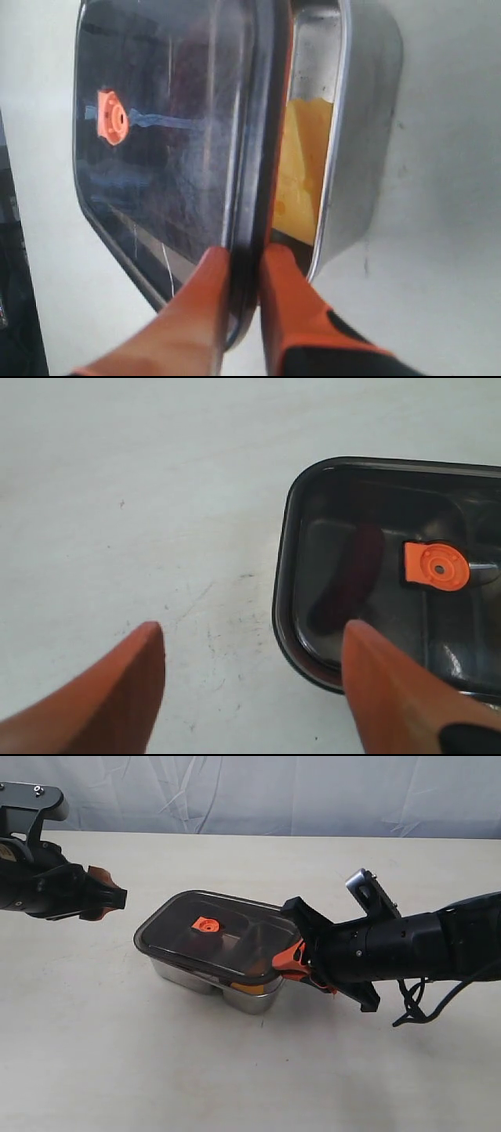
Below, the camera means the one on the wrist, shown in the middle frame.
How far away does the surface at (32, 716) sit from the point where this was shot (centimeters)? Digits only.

6.9

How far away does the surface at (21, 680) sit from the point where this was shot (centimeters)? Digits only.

25.9

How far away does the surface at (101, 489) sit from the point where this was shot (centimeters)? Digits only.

32.0

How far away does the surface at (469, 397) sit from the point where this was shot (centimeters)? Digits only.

39.8

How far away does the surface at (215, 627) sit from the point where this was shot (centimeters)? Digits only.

28.2

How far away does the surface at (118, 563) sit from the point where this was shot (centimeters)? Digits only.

29.6

